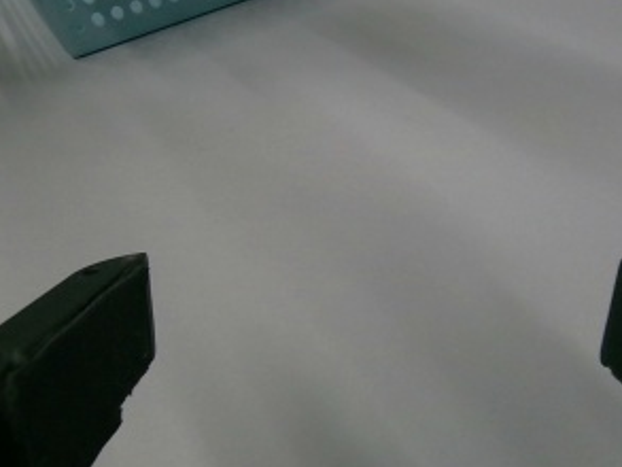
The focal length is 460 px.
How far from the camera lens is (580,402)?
151 mm

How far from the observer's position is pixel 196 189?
0.242 metres

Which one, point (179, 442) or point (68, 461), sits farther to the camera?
point (179, 442)

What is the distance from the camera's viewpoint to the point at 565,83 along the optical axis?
0.892 feet

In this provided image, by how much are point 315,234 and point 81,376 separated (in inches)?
5.88

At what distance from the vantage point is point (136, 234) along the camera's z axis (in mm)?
226

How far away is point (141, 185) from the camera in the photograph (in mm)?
250

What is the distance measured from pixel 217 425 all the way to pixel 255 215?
10.0cm

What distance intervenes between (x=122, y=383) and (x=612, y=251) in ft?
0.635

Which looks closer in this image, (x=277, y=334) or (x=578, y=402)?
(x=578, y=402)

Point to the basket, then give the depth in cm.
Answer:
(158, 11), 36.4 cm

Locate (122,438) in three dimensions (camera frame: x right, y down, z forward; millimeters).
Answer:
(-65, 71, 162)

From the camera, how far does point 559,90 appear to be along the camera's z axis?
0.880 ft

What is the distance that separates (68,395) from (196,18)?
1.245 ft

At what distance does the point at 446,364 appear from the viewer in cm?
16.5

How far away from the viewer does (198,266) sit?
0.684 ft

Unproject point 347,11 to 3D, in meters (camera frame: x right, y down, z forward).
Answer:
(0.029, -0.176, 0.363)

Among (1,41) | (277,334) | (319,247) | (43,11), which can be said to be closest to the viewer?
(277,334)
